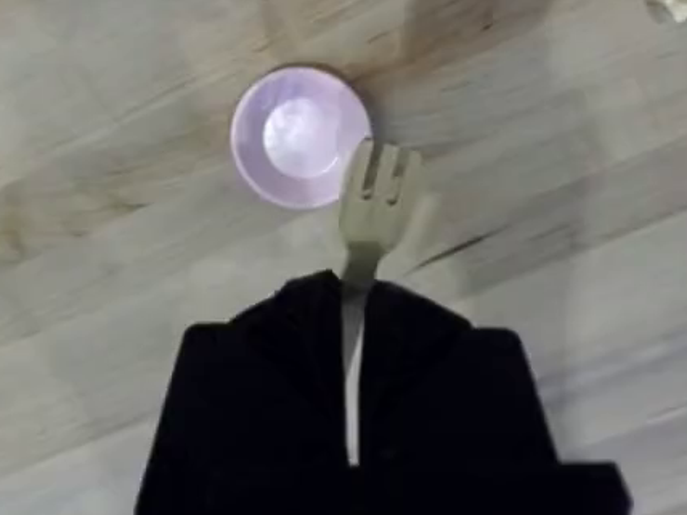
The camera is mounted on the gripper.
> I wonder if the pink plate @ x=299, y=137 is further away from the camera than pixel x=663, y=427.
no
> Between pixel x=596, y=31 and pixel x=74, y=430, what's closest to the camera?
pixel x=596, y=31
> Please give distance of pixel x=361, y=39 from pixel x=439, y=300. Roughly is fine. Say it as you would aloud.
seventeen centimetres
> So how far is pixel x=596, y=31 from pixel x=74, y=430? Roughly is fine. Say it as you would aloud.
forty-two centimetres
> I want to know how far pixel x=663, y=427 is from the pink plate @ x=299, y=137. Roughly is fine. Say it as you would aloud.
thirty-two centimetres
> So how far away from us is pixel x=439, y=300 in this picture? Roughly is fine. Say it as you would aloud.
thirty-eight centimetres
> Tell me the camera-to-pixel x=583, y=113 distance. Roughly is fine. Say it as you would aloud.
thirty-three centimetres
